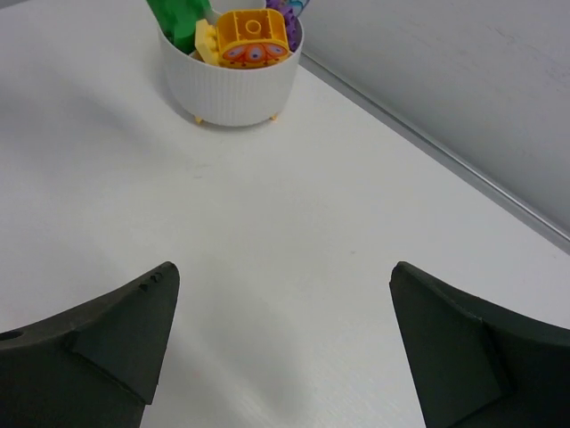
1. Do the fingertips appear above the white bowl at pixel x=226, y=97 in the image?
no
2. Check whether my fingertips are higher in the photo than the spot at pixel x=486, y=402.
yes
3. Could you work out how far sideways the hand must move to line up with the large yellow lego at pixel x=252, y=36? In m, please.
left by 0.028 m
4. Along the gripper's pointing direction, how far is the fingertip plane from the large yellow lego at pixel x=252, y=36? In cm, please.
23.5 cm
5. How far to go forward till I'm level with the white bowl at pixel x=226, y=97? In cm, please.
24.0 cm
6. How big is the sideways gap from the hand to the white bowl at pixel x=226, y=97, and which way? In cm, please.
left by 5.9 cm
